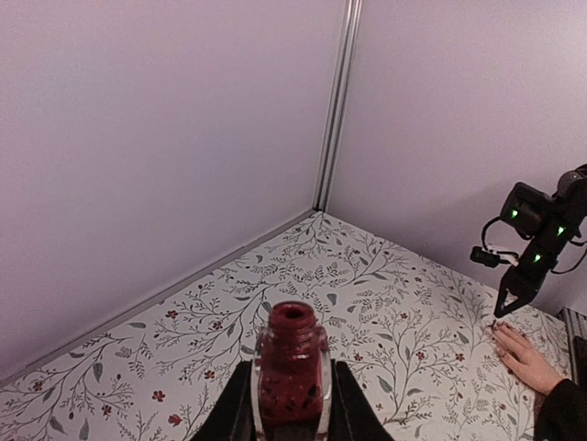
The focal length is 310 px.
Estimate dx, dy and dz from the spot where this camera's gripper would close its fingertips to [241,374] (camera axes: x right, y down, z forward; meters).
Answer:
(-0.014, -0.009, -0.017)

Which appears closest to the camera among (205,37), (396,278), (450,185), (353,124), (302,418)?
(302,418)

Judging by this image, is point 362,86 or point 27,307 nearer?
point 27,307

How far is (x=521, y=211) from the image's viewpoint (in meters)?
0.385

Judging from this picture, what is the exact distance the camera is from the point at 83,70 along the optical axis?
27.6cm

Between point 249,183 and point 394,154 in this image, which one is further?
point 394,154

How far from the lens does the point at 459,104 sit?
587mm

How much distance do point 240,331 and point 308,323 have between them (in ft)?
1.313

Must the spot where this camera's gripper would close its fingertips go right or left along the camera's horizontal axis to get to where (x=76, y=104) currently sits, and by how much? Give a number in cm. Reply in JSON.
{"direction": "left", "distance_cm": 24.7}

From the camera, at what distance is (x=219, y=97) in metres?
0.468

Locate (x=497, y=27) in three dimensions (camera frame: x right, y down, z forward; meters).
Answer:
(0.436, -0.399, 0.476)

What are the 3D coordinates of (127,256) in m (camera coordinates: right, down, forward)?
(-0.250, 0.061, 0.431)

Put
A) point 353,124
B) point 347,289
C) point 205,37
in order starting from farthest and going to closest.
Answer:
point 353,124 > point 347,289 > point 205,37

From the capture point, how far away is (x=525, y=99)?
0.497 m

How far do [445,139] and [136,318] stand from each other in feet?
2.312

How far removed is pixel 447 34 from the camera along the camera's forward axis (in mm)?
547

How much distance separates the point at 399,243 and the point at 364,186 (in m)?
0.172

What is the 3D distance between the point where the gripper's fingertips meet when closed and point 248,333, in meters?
0.374

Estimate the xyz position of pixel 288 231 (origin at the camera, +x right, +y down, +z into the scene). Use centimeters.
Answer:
(-0.5, 3.3, 72.1)

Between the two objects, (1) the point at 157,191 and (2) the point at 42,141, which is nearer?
(2) the point at 42,141

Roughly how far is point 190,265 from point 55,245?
26.7 centimetres

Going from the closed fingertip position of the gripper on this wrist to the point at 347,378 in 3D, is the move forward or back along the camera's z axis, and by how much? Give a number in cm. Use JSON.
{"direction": "back", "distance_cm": 1.8}

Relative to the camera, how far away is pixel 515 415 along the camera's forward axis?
319 mm

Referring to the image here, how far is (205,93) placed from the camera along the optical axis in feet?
1.448

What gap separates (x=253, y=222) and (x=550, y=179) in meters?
0.671

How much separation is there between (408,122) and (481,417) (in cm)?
61.2

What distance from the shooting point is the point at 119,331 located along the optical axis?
1.301 ft
